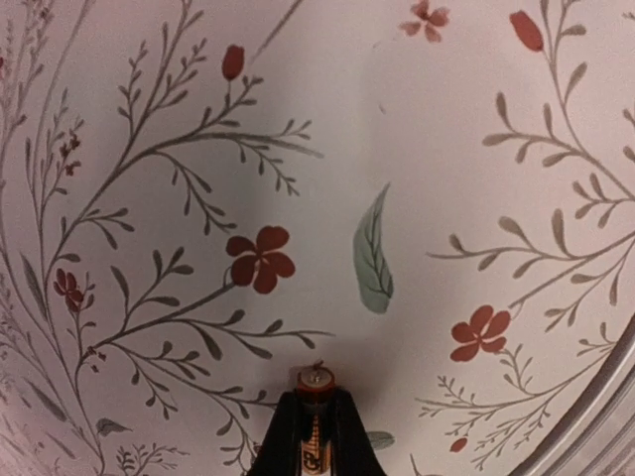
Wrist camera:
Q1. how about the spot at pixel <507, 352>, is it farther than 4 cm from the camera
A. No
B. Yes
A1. B. Yes

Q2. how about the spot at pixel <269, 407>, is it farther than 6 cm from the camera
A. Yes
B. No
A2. A. Yes

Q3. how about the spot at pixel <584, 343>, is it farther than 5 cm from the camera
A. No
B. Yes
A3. B. Yes

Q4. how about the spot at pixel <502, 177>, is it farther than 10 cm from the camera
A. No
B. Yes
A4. A. No

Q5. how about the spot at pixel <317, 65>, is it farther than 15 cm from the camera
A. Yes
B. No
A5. B. No

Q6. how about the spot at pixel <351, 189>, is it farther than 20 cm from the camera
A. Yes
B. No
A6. B. No

